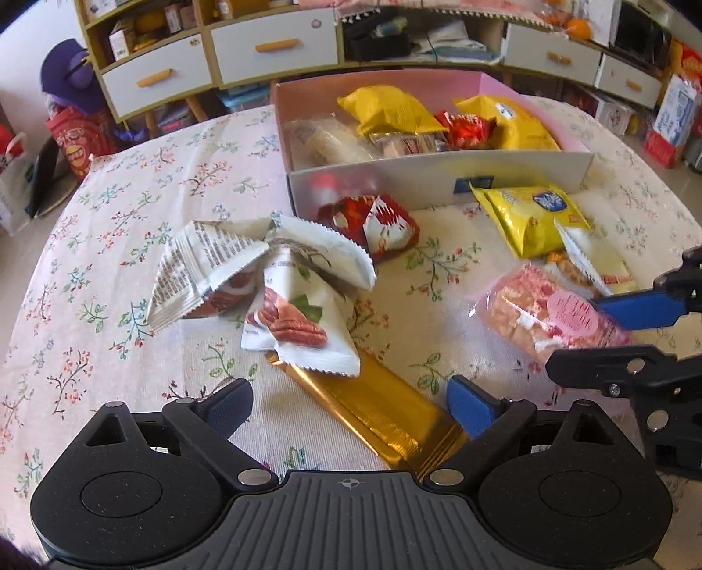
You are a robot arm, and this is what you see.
**Question:** Depth to the point at [395, 318], please. Use m. Leave out the unit.
**Answer:** 0.18

**Question:** Which is nearest the camera out of the point at [276, 459] and the point at [240, 550]?
**Answer:** point at [240, 550]

**Question:** Which of the point at [392, 112] and the point at [313, 465] is at the greater distance from the camera?
**Answer:** point at [392, 112]

**Question:** distance camera the point at [100, 115]
Use m. Leave out the unit.
**Answer:** 0.79

**Question:** What is the true 3D distance from the point at [100, 115] to the point at [240, 550]? Use m. Leave out the unit.
**Answer:** 1.39

**Question:** At what distance from the camera does the point at [411, 243] appear? Use m. Leave out the unit.
**Answer:** 0.20

**Question:** Measure how far the point at [392, 112] and the point at [276, 459] are from each other. Use m. Leave out the unit.
**Answer:** 0.25

**Question:** Q: distance between the point at [313, 465] and the point at [411, 243]? Use m. Leave out the unit.
**Answer:** 0.14

